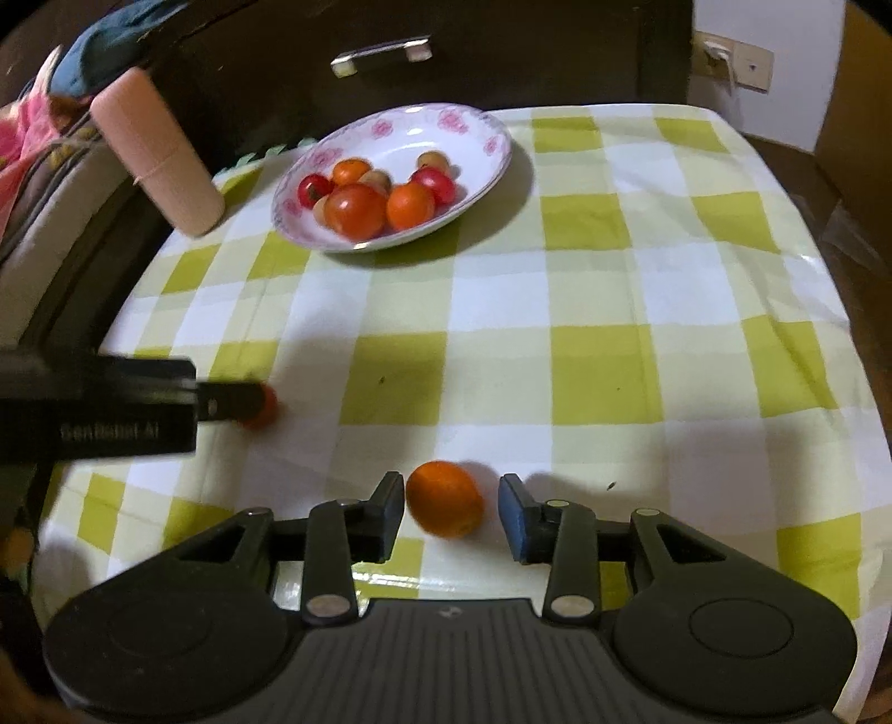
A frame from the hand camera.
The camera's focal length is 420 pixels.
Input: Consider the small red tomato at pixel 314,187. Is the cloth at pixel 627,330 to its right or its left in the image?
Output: right
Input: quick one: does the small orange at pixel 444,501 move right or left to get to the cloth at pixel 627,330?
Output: right
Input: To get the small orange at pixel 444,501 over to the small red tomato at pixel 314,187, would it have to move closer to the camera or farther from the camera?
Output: farther
